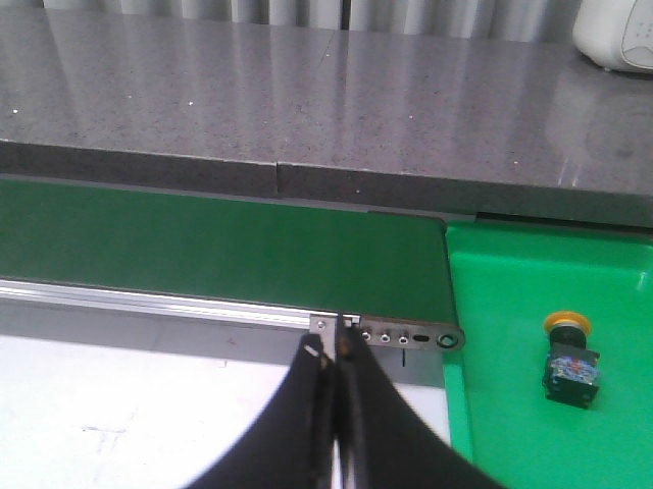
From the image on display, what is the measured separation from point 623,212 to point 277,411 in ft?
1.814

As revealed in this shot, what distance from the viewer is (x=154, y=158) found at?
1.818ft

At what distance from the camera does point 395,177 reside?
1.765ft

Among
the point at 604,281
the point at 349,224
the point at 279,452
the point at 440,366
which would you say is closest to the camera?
the point at 279,452

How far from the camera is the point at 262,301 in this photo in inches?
15.77

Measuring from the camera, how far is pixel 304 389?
86mm

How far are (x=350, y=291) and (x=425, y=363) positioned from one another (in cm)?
10.0

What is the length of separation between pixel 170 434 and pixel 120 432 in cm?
3.7

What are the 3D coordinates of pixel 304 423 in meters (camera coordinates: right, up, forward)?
(-0.003, -0.029, 0.076)

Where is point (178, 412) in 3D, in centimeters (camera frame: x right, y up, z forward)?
(-11.3, -14.0, 39.5)

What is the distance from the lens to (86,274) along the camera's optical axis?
417 millimetres

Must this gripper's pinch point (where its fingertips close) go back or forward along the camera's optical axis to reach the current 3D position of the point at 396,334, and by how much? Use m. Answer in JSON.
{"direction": "forward", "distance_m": 0.274}

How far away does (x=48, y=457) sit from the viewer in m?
0.360

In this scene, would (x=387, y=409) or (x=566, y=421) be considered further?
(x=566, y=421)

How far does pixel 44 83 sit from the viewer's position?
722mm

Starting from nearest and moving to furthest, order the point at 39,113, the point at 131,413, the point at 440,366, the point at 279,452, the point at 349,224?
1. the point at 279,452
2. the point at 131,413
3. the point at 440,366
4. the point at 349,224
5. the point at 39,113

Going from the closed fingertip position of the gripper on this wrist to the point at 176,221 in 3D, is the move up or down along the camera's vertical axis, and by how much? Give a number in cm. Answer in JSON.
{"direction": "up", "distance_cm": 4.3}

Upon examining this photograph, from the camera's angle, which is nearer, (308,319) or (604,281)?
(308,319)

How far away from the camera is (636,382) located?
17.05 inches

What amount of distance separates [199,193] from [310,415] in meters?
0.518

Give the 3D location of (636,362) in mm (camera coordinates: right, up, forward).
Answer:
(279, -116, 452)

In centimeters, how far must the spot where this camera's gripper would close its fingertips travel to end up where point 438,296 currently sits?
31.0

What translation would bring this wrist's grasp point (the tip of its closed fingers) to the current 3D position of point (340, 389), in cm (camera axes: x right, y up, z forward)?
(0.0, 0.3, -2.3)

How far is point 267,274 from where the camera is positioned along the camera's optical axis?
0.426m

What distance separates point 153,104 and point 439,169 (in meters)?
0.386

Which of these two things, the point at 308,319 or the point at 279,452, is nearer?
the point at 279,452

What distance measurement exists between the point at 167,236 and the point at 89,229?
0.241ft
